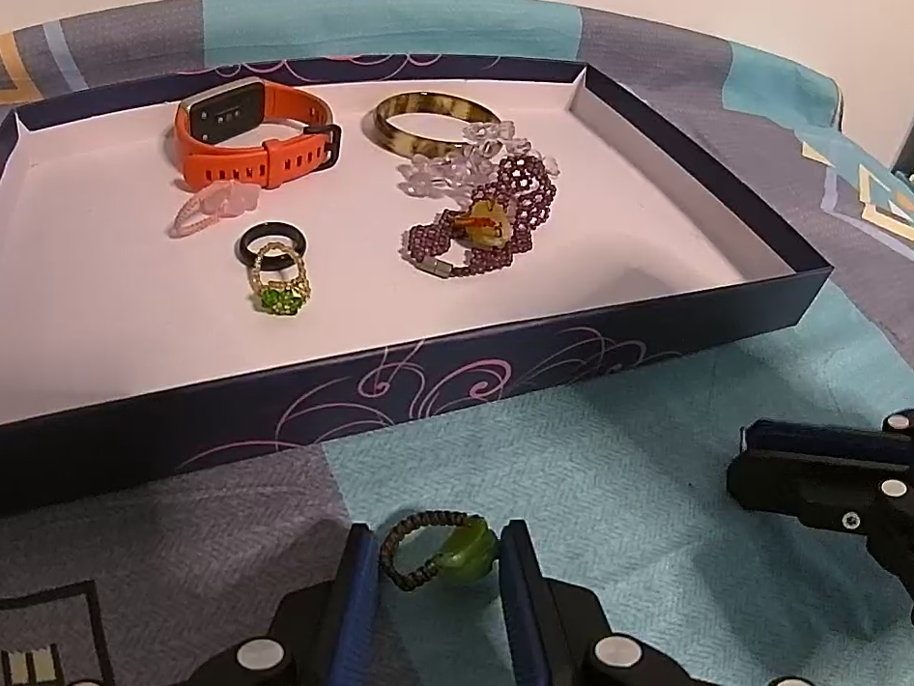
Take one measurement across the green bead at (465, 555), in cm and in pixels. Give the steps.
Real size ≈ 1.5 cm
Endpoints: (439, 575), (494, 534)
Size in the image = √((494 − 439)² + (575 − 534)²) = 69 px
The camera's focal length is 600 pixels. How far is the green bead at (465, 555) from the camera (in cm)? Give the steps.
Depth = focal length × real size ÷ size in the image = 600 × 1.5 ÷ 69 = 13.0 cm
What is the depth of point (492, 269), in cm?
19.8
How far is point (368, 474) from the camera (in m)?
0.142
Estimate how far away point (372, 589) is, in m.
0.107
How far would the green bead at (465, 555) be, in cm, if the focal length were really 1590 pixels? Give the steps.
Depth = focal length × real size ÷ size in the image = 1590 × 1.5 ÷ 69 = 34.6 cm
